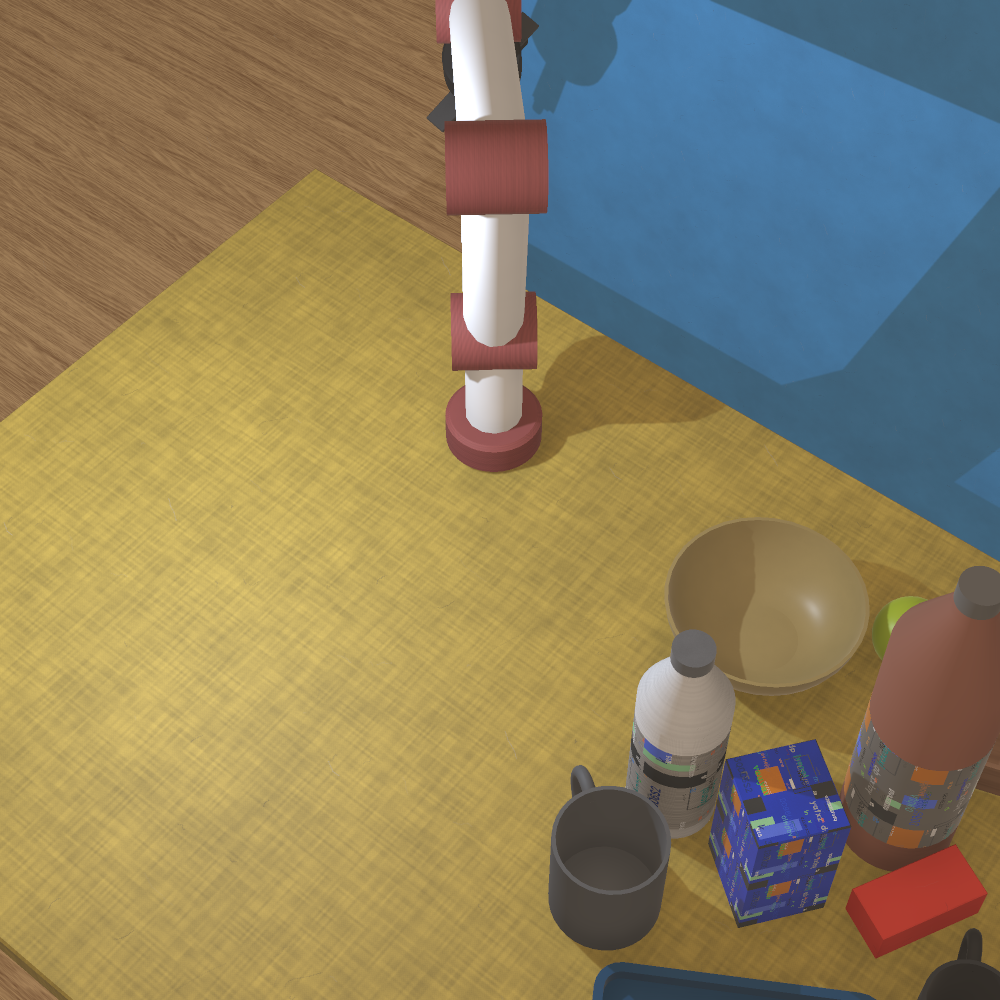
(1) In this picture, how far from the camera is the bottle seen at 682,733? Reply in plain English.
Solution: From the viewpoint of this photo, the bottle seen at 682,733 is 1.2 m away.
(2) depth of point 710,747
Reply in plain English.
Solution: The distance between the camera and point 710,747 comes out to 1.3 m.
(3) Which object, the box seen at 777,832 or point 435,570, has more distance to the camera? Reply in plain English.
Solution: Of the box seen at 777,832 and point 435,570, the more remote from the camera is point 435,570.
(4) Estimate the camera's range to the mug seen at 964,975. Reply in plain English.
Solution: Seen from the camera, the mug seen at 964,975 lies at a depth of 1.2 m.
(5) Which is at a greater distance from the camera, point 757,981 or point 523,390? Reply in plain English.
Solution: Of point 757,981 and point 523,390, the more distant from the viewpoint is point 523,390.
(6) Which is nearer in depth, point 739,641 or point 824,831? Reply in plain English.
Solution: Measured from the camera, the closer of point 739,641 and point 824,831 is point 824,831.
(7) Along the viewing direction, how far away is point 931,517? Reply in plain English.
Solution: Point 931,517 has a depth from the camera of 1.9 m.
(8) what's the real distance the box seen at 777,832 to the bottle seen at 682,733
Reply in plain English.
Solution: The vector from the box seen at 777,832 to the bottle seen at 682,733 has a length of 0.1 m.
